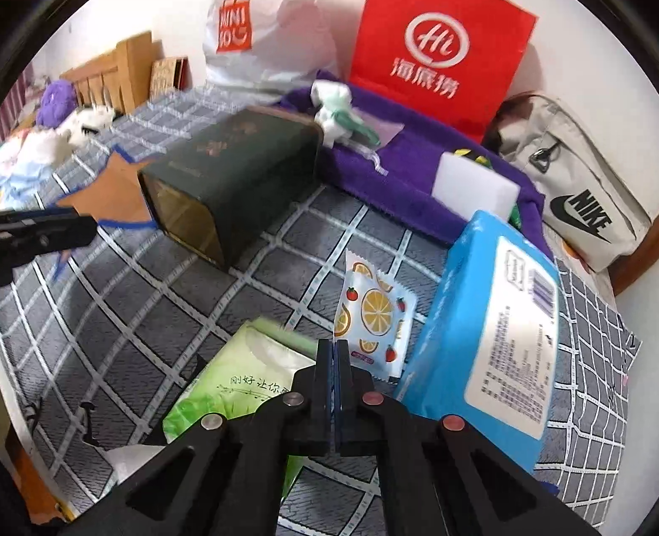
Out of the spot at pixel column 515, row 458 and the spot at pixel column 331, row 260, which is closer in? Reply in plain English. Between the spot at pixel column 515, row 458 and the spot at pixel column 331, row 260, the one that comes first in depth is the spot at pixel column 515, row 458.
How far back from the lens is the spot at pixel column 255, row 356? Reply in plain English. The camera sees the spot at pixel column 255, row 356 at a depth of 10.8cm.
Camera-to-spot at pixel column 313, row 132 range? Reply in plain English. In camera coordinates, the spot at pixel column 313, row 132 has a depth of 17.4cm.
Pick the nearer of the spot at pixel column 324, row 61 and the spot at pixel column 170, row 178. Reply in plain English. Measured from the camera, the closer of the spot at pixel column 324, row 61 and the spot at pixel column 170, row 178 is the spot at pixel column 170, row 178.
